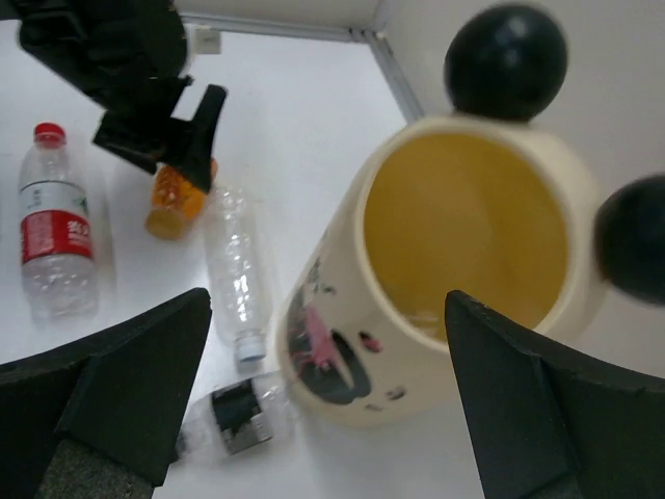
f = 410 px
Report the depth difference of the spot at (251, 363) with respect to the spot at (414, 201). (in centimetres) A rough figure will do.
Answer: ~10 centimeters
Which one is farther, camera-wise: the spot at (563, 149) or the spot at (375, 80)?
Answer: the spot at (375, 80)
Looking at this photo, what's the depth of the spot at (431, 420)? (in centimetres) A rough figure will do.
Answer: ~50 centimeters
Could you tell me how far apart the spot at (249, 239) and the spot at (414, 201) really are? (in centimetres) A rough figure will do.
Answer: ~26 centimeters
depth from camera for the spot at (158, 246)
(in centimetres) A rough figure will do.
Answer: ~49 centimeters
For this image, determine the depth of the spot at (249, 239). (in centimetres) A rough figure will do.
Answer: ~54 centimeters
